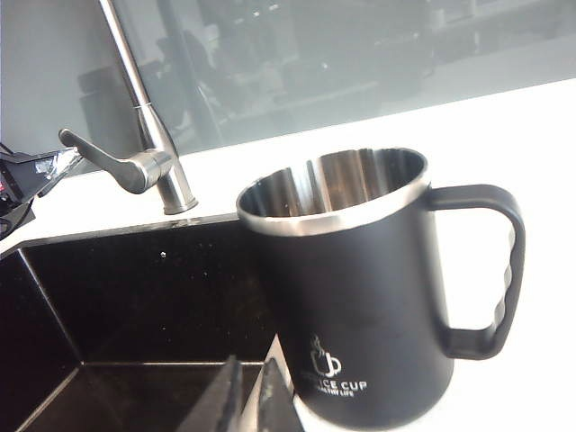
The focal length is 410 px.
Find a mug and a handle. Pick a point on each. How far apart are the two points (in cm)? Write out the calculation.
Mug: at (360, 298), depth ≈ 15.3 cm
Handle: at (516, 279), depth ≈ 15.3 cm
Difference in the image plane ≈ 5.8 cm
Depth difference = 15.3 - 15.3 = 0.0 cm
Total distance = √(difference in the image plane² + depth difference²) = √(5.8² + 0.0²) = 5.8 cm
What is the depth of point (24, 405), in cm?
52.8
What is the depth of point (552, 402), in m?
0.178
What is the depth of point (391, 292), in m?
0.155
